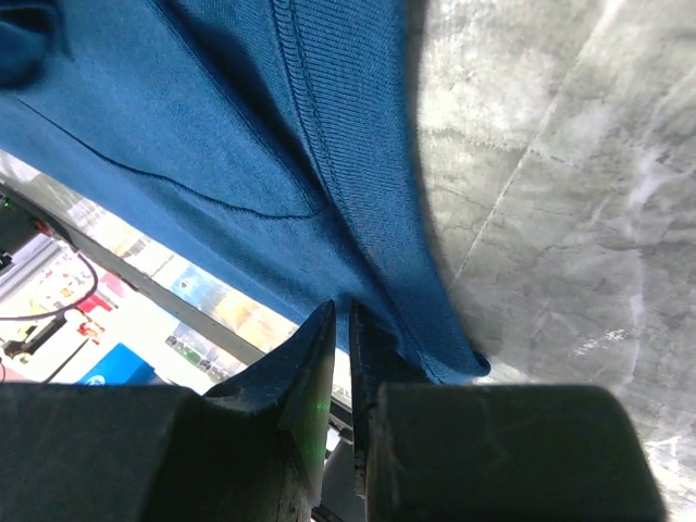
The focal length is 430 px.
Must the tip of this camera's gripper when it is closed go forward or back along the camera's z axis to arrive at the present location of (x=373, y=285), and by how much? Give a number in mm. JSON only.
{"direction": "back", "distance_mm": 29}

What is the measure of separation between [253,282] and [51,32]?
10.4cm

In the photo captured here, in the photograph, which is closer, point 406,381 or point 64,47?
point 406,381

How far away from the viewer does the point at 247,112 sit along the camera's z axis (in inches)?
3.65

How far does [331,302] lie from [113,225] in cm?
26.8

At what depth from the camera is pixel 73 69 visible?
0.12 metres

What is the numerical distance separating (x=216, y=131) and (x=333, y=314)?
67mm

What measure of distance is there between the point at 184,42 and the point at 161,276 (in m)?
0.34

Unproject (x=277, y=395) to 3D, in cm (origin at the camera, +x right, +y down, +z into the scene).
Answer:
(-1.4, 2.4, 7.6)

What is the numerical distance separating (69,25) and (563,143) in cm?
12.1

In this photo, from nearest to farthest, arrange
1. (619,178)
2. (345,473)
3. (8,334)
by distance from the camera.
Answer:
(619,178), (345,473), (8,334)

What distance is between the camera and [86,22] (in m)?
0.10

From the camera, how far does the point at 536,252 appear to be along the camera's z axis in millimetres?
82

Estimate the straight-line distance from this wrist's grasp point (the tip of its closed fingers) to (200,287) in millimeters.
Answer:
211

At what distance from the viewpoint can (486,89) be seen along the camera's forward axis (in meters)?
0.06

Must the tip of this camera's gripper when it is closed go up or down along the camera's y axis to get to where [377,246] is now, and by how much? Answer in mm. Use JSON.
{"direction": "up", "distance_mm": 22}

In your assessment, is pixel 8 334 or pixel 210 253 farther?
pixel 8 334

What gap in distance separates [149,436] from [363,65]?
59mm

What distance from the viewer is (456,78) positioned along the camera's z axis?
0.06 metres

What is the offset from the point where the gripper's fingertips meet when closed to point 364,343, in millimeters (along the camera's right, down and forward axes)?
(7, 2, -43)

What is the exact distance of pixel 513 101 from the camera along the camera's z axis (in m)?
0.06

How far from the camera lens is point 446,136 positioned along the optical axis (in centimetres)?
7.2

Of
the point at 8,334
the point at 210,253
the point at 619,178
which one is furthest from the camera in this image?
the point at 8,334

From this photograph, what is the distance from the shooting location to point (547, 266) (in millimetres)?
83

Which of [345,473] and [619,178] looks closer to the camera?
[619,178]

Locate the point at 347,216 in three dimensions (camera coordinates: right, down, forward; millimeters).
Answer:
(-2, -10, 104)

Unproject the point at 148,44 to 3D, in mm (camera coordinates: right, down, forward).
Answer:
(-45, -47, 92)
